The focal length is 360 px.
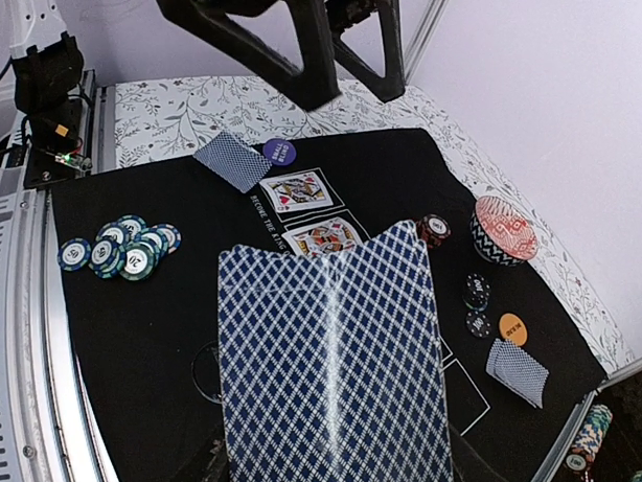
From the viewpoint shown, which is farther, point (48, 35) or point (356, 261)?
point (48, 35)

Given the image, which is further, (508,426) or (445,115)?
(445,115)

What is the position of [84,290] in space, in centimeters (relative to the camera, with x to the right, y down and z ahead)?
(-22.8, 4.7, 28.9)

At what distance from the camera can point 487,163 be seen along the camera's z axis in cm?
68.0

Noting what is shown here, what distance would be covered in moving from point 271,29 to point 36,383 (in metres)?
0.69

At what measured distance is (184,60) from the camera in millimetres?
597

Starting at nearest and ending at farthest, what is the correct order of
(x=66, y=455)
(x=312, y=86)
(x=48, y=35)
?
(x=312, y=86), (x=66, y=455), (x=48, y=35)

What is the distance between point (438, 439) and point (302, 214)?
375 mm

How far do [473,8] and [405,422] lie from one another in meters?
0.84

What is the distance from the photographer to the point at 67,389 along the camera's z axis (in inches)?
9.13

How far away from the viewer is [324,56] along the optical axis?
0.11 m

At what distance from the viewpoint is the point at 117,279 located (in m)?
0.31

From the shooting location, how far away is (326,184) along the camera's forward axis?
1.561 ft

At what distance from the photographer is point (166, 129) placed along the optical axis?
18.41 inches

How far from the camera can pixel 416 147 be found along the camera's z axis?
0.59 meters

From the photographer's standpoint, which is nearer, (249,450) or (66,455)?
(249,450)

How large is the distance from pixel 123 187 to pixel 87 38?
0.37 metres

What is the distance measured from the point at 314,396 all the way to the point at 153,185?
0.38 m

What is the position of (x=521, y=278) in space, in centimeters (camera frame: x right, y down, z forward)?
(29.9, 5.7, 47.4)

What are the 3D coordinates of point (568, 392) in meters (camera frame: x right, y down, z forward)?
(0.330, 0.204, 0.367)

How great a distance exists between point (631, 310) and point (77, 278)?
2.685 feet

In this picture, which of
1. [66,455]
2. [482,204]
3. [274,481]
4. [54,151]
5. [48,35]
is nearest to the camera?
[274,481]

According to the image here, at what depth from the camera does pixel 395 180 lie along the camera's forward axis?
530 millimetres
